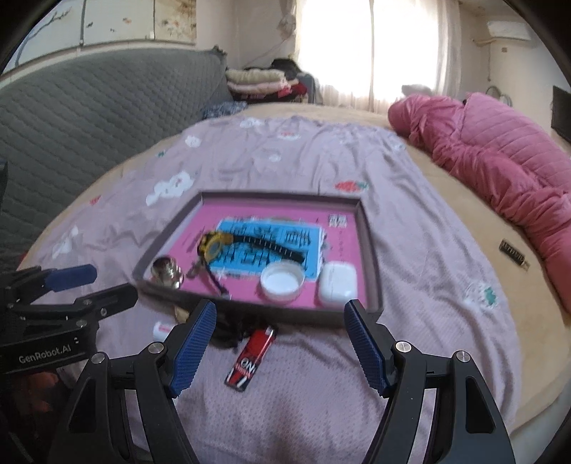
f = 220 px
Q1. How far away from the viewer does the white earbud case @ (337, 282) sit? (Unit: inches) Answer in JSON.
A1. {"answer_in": 9.2}

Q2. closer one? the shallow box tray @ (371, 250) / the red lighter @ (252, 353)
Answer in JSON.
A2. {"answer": "red lighter"}

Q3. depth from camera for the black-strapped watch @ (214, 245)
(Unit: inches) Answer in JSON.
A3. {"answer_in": 11.1}

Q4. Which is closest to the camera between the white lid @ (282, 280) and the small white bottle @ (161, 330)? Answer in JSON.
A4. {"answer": "small white bottle"}

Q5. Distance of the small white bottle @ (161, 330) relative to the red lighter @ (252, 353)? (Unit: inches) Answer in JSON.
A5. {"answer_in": 4.0}

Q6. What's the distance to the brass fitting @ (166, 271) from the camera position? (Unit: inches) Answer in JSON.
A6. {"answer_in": 9.5}

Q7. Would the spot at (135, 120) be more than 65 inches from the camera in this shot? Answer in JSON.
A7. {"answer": false}

